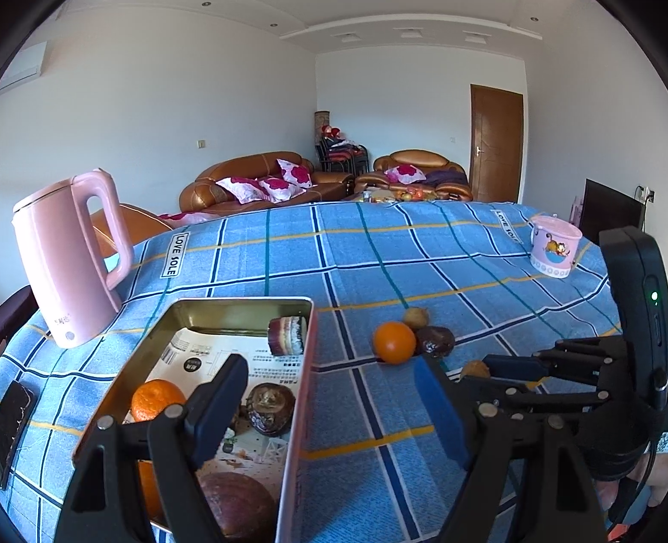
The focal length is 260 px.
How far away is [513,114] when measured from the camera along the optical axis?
2.790m

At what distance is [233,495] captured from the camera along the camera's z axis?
0.081 m

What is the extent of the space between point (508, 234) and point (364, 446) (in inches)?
18.95

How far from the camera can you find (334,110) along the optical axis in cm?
385.8

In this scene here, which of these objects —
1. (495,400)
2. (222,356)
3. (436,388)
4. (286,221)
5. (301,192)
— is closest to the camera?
(436,388)

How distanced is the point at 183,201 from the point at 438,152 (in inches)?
139.92

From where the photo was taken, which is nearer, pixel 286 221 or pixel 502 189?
pixel 286 221

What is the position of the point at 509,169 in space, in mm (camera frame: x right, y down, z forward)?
(2782, -1670, 3245)

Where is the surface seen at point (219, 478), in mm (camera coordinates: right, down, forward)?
(-57, 101, 89)

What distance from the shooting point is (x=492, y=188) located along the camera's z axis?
11.428 ft

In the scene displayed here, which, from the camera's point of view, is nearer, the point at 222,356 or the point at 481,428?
the point at 481,428

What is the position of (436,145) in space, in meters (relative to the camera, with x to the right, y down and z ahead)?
(1.597, -1.977, 3.524)

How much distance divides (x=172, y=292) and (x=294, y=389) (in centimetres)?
24.0

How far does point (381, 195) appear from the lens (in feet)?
6.992

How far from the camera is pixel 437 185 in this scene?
3.078 m

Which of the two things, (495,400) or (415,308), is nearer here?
(495,400)

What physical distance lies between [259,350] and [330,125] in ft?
14.990

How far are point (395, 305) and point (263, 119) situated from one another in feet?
11.437

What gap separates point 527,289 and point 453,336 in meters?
0.189

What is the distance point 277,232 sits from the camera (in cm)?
39.7

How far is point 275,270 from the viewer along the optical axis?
34.4 centimetres

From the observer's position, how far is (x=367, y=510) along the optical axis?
0.337 ft

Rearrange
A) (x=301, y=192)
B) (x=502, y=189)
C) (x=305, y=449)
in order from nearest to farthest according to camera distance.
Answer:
1. (x=305, y=449)
2. (x=301, y=192)
3. (x=502, y=189)
